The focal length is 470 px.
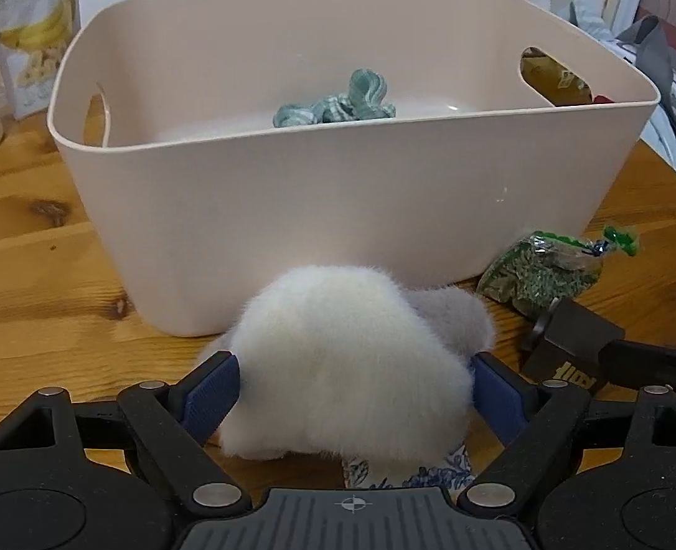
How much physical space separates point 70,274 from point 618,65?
1.153ft

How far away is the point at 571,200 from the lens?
22.6 centimetres

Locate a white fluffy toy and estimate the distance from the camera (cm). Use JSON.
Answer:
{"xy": [350, 369], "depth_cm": 14.5}

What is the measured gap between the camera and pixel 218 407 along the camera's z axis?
123 mm

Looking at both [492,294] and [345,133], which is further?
[492,294]

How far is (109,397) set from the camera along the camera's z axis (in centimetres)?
19.7

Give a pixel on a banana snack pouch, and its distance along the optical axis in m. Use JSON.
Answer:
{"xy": [35, 27], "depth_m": 0.315}

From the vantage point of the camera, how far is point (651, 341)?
0.23 metres

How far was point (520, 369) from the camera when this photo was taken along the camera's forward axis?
0.725ft

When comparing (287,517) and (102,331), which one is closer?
(287,517)

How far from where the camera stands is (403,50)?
33.6cm

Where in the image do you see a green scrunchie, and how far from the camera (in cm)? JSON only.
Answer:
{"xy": [338, 105], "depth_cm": 32.2}

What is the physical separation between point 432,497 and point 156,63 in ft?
1.02

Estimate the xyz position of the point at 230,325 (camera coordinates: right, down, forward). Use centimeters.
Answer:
(-5.1, 2.4, 21.8)

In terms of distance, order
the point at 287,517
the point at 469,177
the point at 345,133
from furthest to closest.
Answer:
the point at 469,177, the point at 345,133, the point at 287,517

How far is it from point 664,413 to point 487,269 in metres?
0.17

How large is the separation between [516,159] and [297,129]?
95mm

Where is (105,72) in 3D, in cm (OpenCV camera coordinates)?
(-14.1, -11.9, 23.5)

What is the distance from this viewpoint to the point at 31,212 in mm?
274

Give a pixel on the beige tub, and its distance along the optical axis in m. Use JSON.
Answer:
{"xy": [356, 214], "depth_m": 0.175}

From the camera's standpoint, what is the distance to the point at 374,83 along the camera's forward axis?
29.6 cm
